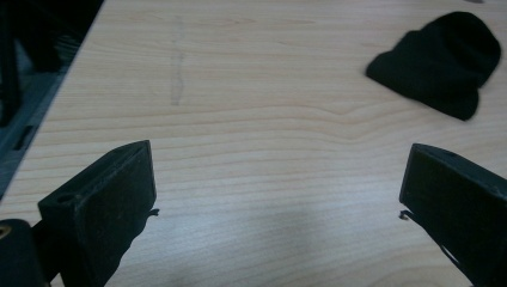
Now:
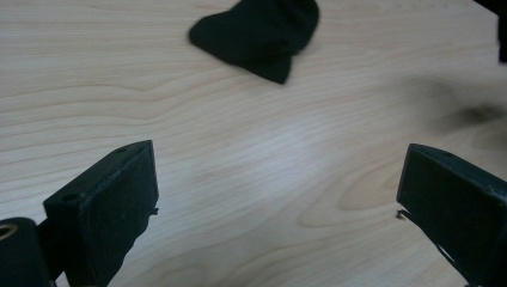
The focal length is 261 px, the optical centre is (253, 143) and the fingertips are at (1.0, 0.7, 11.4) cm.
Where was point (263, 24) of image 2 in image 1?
[435, 62]
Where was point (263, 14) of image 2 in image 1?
[432, 54]
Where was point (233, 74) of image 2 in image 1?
[414, 107]
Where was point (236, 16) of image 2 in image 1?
[405, 54]
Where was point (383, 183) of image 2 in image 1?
out of view
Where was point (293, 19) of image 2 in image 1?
[466, 60]
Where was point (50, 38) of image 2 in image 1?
[259, 66]
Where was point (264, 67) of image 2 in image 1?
[448, 104]
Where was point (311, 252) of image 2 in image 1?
out of view
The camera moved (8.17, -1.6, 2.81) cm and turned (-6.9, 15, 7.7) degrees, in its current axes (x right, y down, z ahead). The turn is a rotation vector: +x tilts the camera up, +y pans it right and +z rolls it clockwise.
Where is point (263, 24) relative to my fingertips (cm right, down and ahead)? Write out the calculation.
Match in image 1: (435, 62)
Lens distortion: small
With the camera's turn undone = (435, 62) rotated by (6.9, -15, -7.7) degrees = (341, 21)
Parallax in x = 341 - 263 = 78 px
Pixels from centre = 341 - 253 = 88 px
Depth = (focal length · move right - pixels from centre · move ahead) / parallax = (261 · 8.17 - 88 · 2.81) / 78 = (2132.37 - 247.28) / 78 = 1885.09 / 78 = 24.2 cm
Right of the camera = (x - centre x) · depth / focal length = (263 - 253) · 24.2 / 261 = 0.9 cm
Down from the camera = (y - centre y) · depth / focal length = (24 - 143) · 24.2 / 261 = -11.0 cm
From the fingertips = (right, down, depth) - fingertips = (0.9, -11.0, 24.2) - (1.0, 0.7, 11.4) = (-0.1, -11.7, 12.8) cm
Between the fingers? no
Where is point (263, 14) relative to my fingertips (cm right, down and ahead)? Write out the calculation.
Match in image 1: (432, 54)
Lens distortion: small
With the camera's turn undone = (432, 54) rotated by (6.9, -15, -7.7) degrees = (338, 13)
Parallax in x = 338 - 263 = 75 px
Pixels from centre = 338 - 253 = 85 px
Depth = (focal length · move right - pixels from centre · move ahead) / parallax = (261 · 8.17 - 85 · 2.81) / 75 = (2132.37 - 238.85) / 75 = 1893.52 / 75 = 25.2 cm
Right of the camera = (x - centre x) · depth / focal length = (263 - 253) · 25.2 / 261 = 1.0 cm
Down from the camera = (y - centre y) · depth / focal length = (14 - 143) · 25.2 / 261 = -12.5 cm
From the fingertips = (right, down, depth) - fingertips = (1.0, -12.5, 25.2) - (1.0, 0.7, 11.4) = (0.0, -13.2, 13.8) cm
Between the fingers? no
